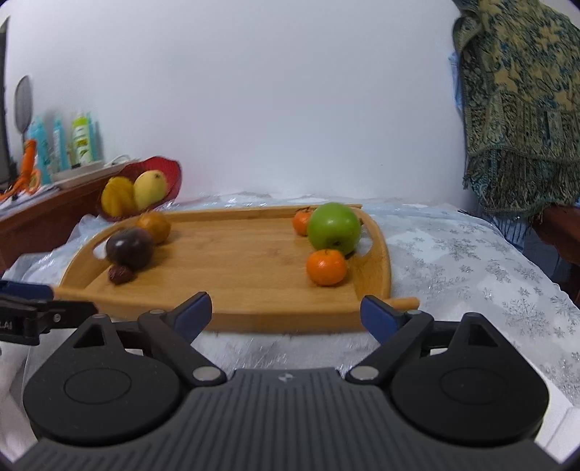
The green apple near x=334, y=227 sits 26.4 centimeters from the camera.
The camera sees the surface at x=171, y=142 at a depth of 70.4 centimeters.
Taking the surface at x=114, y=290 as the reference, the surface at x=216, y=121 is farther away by 41.7 centimeters.
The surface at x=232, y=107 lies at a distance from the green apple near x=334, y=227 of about 52.8 centimeters.
